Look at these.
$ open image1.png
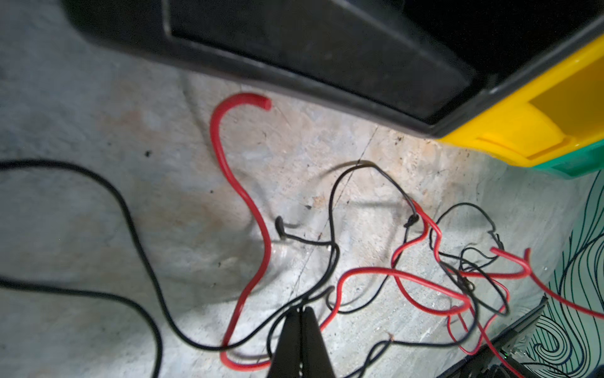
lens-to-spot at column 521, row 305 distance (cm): 40.1
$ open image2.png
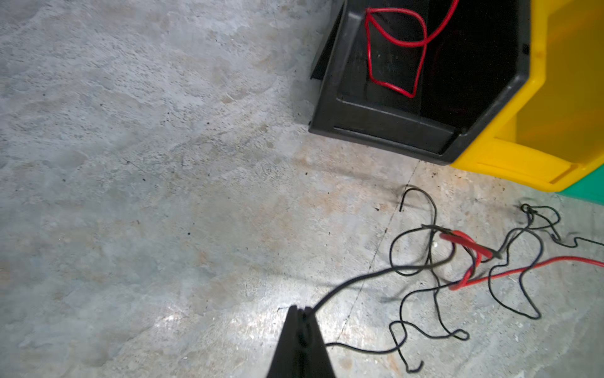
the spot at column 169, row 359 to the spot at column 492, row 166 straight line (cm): 28.0
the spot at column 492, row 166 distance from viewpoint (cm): 17.3
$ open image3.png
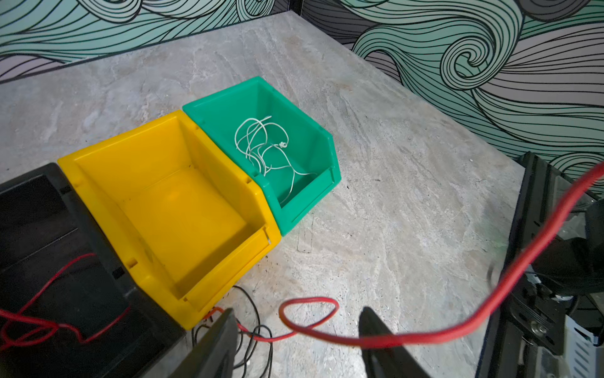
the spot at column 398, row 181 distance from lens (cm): 36.6
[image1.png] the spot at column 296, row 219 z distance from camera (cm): 10.7
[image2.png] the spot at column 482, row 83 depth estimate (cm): 14.5
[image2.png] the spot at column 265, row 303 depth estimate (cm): 16.1
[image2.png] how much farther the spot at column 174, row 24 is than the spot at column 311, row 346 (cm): 9.2
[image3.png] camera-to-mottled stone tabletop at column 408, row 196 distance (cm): 35.3
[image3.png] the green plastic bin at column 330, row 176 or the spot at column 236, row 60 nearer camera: green plastic bin at column 330, row 176
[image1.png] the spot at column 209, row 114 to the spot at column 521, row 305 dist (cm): 60.4
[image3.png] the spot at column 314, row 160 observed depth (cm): 31.0
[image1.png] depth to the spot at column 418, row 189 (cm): 15.0
